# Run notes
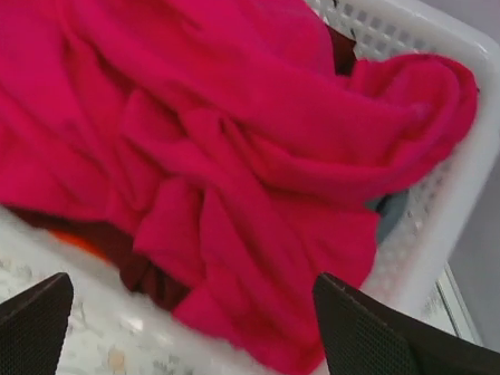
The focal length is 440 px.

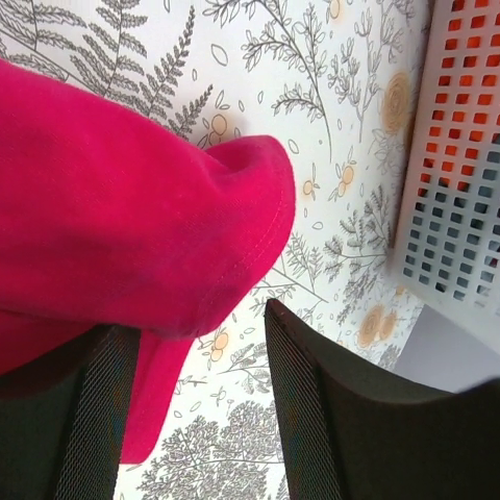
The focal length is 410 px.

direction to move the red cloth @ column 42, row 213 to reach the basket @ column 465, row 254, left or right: right
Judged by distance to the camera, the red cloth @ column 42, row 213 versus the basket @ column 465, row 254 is closer.
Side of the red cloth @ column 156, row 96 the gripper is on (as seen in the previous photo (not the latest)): right
